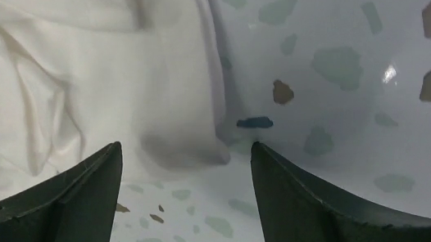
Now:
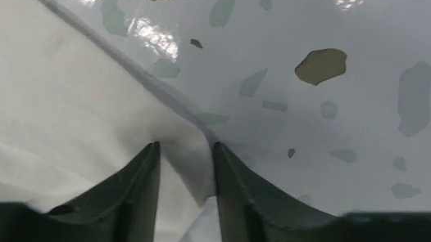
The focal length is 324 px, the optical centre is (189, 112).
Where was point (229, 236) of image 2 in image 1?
on the gripper
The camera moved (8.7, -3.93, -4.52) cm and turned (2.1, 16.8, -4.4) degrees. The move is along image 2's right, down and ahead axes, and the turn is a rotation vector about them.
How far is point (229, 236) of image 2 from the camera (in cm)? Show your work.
Same point in image 1: it moves with the camera, so can't triangulate
Depth ≈ 10.8 cm
